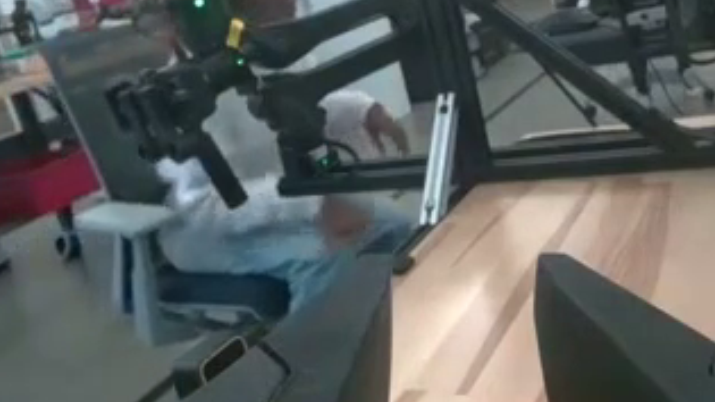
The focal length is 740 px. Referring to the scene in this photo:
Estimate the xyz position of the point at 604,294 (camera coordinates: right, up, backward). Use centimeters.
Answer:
(3.1, -1.1, -9.0)

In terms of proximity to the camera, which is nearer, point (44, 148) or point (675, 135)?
point (675, 135)

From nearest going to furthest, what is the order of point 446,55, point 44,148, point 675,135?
point 675,135
point 446,55
point 44,148

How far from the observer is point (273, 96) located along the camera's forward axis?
0.929 m

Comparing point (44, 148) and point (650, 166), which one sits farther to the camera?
point (44, 148)

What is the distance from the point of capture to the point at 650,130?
2.343ft

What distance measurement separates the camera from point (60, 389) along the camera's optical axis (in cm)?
248.8

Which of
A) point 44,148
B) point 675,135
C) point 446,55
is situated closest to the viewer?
point 675,135

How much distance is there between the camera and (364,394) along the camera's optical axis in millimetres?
77

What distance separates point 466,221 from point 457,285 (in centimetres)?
14.1

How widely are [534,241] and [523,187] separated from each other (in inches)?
5.59

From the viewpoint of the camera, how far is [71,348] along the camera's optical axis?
9.150ft

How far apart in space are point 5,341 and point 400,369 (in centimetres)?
290.5

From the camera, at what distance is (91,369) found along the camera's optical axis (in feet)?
8.445

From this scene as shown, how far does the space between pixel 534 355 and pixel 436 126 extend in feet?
1.194

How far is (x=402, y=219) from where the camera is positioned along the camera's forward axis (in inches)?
31.83

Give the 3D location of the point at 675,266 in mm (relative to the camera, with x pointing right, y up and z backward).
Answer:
(234, -48, -533)

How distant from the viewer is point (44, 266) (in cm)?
385.3

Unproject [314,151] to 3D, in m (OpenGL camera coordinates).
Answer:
(-0.054, 0.066, -0.966)

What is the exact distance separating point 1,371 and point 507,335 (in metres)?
2.688

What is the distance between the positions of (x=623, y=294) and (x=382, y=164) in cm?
84.2

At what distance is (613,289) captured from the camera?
0.303 feet

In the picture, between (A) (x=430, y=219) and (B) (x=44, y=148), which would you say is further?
(B) (x=44, y=148)
